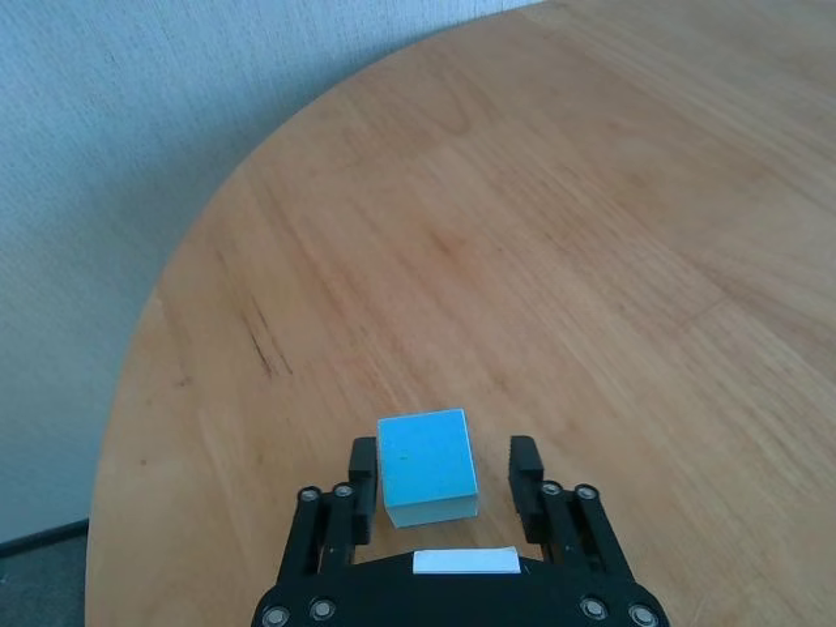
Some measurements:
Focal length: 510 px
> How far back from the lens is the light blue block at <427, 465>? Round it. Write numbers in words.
Seventeen centimetres.
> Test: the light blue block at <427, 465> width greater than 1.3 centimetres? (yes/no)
Yes.
